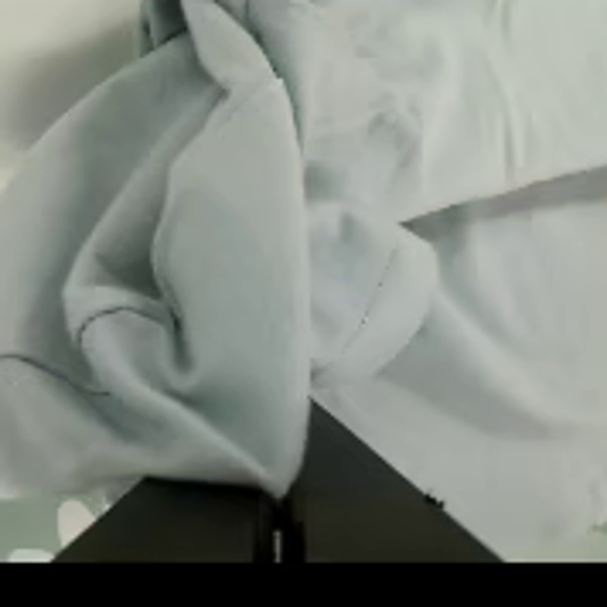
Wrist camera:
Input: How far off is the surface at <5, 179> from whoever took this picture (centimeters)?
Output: About 24.5cm
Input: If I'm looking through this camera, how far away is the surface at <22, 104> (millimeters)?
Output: About 242mm
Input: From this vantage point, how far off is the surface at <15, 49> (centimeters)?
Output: About 23.6cm
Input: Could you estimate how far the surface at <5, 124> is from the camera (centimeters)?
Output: About 24.0cm
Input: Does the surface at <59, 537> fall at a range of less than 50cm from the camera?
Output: Yep
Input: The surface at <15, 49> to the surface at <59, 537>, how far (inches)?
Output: About 6.5in
